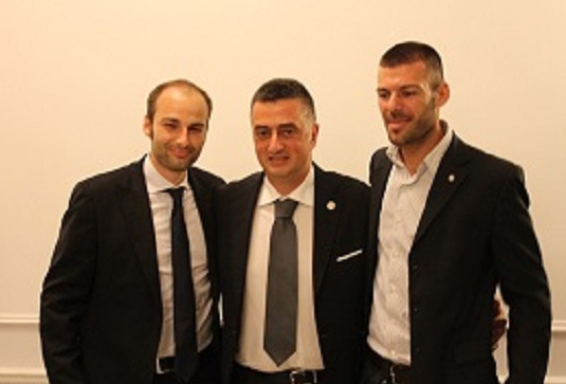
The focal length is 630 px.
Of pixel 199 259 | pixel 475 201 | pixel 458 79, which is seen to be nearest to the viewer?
pixel 475 201

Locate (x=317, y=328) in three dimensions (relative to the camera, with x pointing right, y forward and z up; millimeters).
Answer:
(114, 2059, -444)

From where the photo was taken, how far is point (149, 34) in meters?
2.82

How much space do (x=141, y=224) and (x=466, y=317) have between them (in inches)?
42.2

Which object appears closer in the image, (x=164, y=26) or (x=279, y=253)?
(x=279, y=253)

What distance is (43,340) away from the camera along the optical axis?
208 centimetres

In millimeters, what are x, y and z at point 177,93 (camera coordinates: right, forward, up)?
(-354, 2113, 330)

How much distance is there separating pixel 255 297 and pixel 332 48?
119cm

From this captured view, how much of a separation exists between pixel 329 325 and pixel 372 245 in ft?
0.97

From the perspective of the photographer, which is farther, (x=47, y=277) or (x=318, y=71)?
(x=318, y=71)

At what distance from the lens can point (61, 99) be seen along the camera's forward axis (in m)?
2.90

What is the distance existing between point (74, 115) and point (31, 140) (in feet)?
0.78

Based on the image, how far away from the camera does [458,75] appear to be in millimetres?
2669

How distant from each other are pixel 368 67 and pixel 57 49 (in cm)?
142

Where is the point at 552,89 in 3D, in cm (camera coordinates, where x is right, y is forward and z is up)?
(114, 264, 43)

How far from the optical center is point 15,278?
297 centimetres

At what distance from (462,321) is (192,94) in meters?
1.13

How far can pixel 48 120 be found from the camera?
291 cm

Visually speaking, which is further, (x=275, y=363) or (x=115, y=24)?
(x=115, y=24)

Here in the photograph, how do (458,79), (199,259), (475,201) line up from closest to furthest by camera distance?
1. (475,201)
2. (199,259)
3. (458,79)

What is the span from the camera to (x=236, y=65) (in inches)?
110

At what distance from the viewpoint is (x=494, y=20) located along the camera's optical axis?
8.69 feet

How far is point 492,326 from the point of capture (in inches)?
76.2
